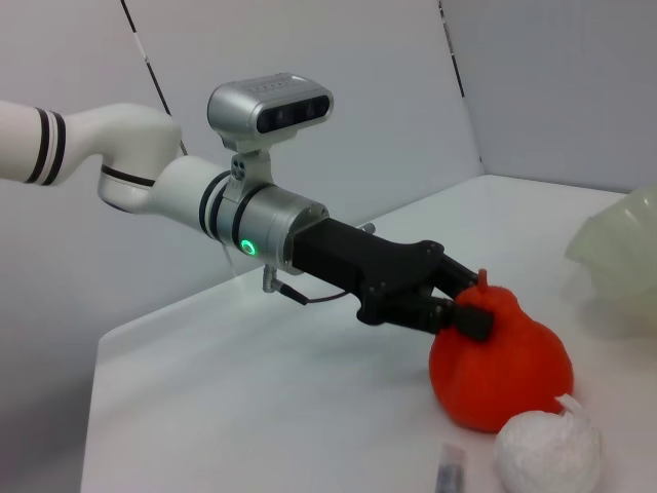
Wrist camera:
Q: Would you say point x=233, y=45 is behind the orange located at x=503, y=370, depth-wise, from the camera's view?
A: Yes
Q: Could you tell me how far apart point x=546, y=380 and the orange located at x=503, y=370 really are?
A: 24 mm
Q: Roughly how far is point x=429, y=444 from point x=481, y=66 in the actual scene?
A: 593 mm
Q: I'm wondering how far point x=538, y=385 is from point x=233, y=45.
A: 615 mm
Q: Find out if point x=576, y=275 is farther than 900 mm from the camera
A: No
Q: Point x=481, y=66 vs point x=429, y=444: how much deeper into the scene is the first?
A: 446 mm
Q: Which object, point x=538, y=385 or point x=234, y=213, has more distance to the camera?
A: Point x=234, y=213
